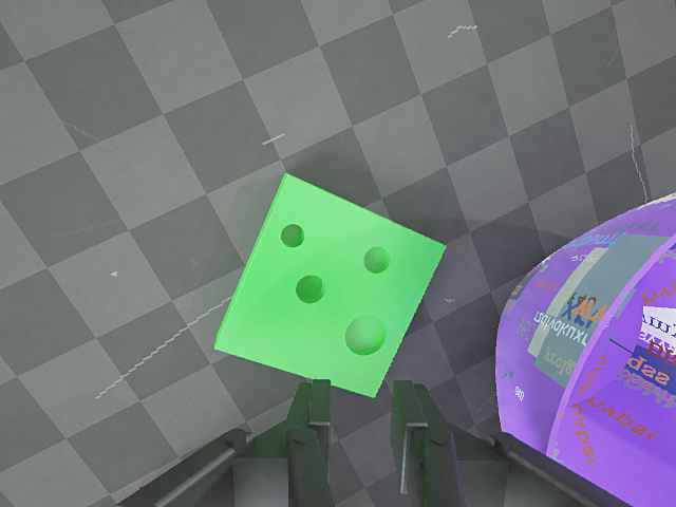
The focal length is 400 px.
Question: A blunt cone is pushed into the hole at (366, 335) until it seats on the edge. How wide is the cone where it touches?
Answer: Approx. 2 centimetres

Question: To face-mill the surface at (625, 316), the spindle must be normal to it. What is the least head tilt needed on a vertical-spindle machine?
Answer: Approx. 0°

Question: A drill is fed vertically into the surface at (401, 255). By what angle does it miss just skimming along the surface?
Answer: Approx. 90°

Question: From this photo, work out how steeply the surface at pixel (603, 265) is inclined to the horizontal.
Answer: Approx. 74°

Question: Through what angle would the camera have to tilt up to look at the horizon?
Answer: Approx. 73°

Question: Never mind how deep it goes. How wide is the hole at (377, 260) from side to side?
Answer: Approx. 1 centimetre

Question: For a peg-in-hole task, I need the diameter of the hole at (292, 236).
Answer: Approx. 1 centimetre

